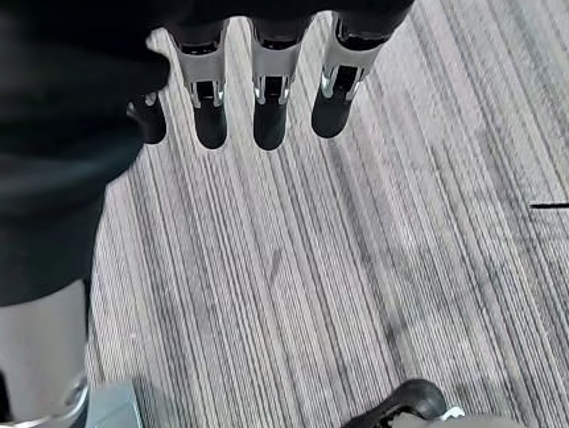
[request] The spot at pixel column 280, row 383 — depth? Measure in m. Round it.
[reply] 0.51 metres
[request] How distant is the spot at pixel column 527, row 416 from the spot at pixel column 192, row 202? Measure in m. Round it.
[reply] 0.48 metres
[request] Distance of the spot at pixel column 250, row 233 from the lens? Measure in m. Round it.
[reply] 0.54 metres
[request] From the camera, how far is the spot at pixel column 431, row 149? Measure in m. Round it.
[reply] 0.56 metres
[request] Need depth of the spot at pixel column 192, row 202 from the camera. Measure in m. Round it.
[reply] 0.55 metres
